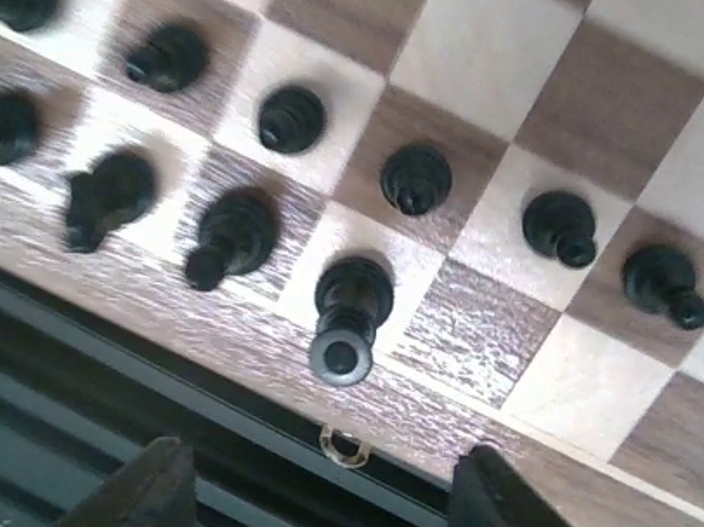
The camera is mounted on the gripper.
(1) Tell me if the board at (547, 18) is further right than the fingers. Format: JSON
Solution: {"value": true}
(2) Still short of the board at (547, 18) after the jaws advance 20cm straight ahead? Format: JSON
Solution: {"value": false}
